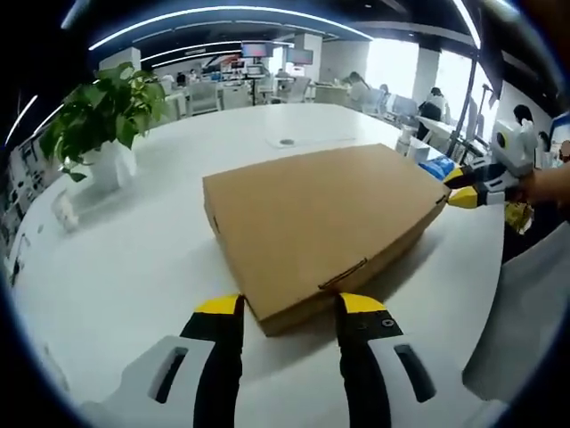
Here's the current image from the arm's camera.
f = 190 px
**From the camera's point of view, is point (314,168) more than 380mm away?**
no

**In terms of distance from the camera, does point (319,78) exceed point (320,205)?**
yes

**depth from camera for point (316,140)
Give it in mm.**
521

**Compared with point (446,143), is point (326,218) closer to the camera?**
yes

